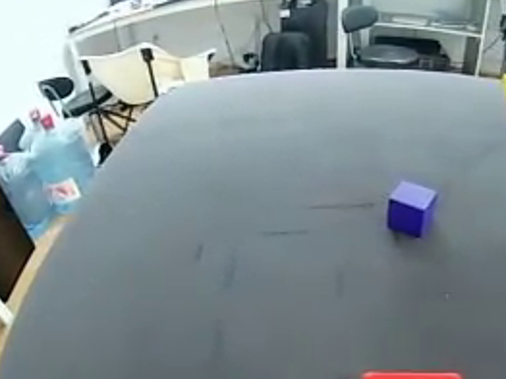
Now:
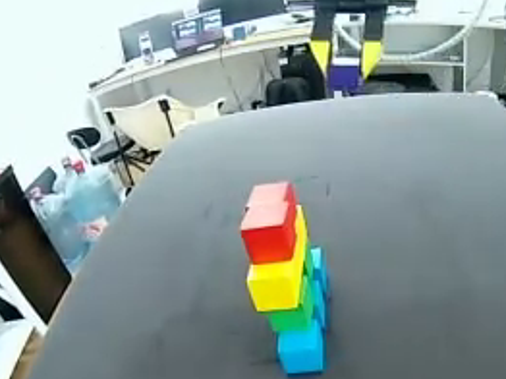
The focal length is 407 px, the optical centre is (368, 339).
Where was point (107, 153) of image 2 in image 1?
[80, 106]
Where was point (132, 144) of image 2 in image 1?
[108, 95]
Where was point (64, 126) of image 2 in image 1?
[36, 77]
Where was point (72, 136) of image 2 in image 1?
[43, 86]
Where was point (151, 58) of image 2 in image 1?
[139, 2]
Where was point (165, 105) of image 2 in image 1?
[148, 54]
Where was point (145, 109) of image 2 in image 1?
[126, 58]
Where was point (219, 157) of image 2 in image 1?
[214, 143]
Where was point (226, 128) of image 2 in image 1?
[225, 96]
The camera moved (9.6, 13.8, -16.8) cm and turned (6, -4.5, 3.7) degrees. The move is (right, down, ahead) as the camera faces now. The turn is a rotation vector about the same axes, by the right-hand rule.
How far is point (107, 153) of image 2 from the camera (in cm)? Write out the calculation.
Same point in image 1: (80, 106)
Lens distortion: too large to triangulate
Depth ~ 177.9 cm
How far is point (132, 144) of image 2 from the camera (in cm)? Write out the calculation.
Same point in image 1: (108, 95)
Lens distortion: too large to triangulate
Depth ~ 185.2 cm
